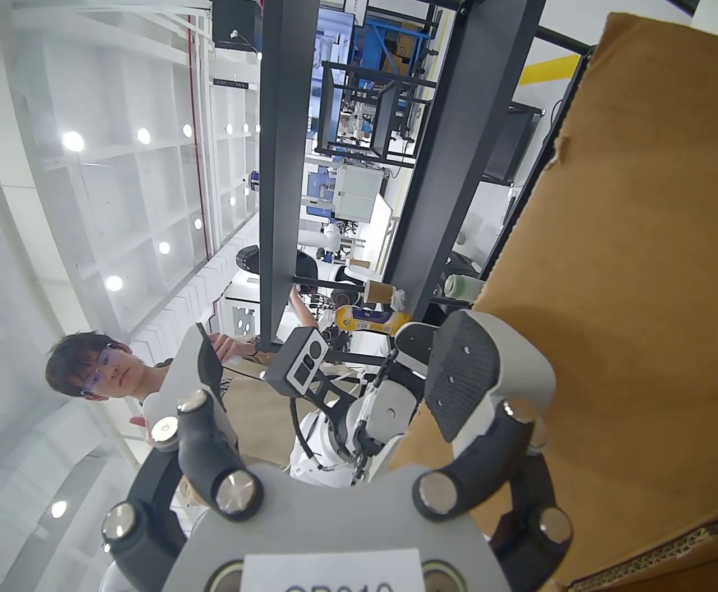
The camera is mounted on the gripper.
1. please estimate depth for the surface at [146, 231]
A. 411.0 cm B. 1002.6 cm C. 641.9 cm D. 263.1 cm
A
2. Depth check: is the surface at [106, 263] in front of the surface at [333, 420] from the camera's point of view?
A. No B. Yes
A
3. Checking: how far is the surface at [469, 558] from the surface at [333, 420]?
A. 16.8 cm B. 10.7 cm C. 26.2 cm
C
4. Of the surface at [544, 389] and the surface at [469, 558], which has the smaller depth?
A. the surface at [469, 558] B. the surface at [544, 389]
A
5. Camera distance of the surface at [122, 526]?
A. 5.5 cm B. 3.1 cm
A
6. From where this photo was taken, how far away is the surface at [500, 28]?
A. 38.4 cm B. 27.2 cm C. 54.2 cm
A
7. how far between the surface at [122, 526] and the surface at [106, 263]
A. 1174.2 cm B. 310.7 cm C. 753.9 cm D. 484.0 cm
D
